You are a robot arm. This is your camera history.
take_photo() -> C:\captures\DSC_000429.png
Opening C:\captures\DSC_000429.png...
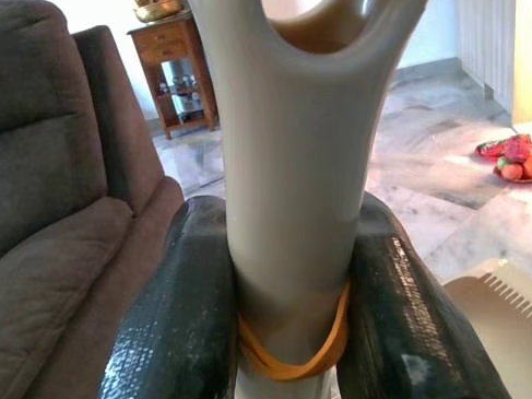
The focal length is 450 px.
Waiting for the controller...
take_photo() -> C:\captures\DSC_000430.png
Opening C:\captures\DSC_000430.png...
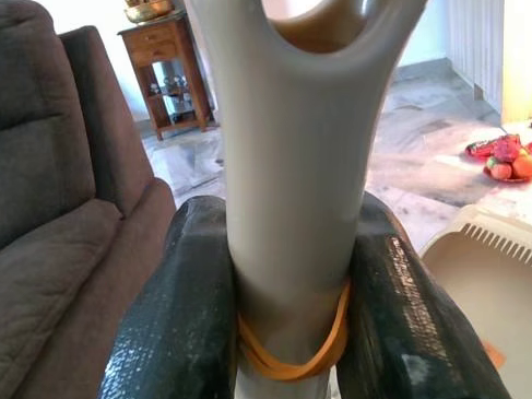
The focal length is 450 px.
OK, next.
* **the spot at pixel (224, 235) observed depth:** 7.2 centimetres
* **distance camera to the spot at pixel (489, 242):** 46.0 centimetres
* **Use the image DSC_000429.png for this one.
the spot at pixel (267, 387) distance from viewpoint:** 8.2 centimetres
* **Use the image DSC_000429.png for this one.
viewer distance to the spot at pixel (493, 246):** 131.9 centimetres
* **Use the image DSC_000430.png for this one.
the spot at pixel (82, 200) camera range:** 85.3 centimetres
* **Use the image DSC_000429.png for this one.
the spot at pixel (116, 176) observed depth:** 91.5 centimetres
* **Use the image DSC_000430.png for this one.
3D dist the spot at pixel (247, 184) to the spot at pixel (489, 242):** 46.0 centimetres
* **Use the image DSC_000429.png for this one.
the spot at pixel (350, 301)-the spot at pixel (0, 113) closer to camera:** The spot at pixel (350, 301)
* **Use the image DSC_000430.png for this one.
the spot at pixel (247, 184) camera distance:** 6.3 centimetres
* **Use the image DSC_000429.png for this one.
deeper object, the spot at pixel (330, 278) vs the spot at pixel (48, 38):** The spot at pixel (48, 38)
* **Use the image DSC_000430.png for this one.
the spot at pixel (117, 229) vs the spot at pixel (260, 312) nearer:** The spot at pixel (260, 312)
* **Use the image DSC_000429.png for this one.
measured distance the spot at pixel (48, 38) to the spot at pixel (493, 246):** 125.6 centimetres
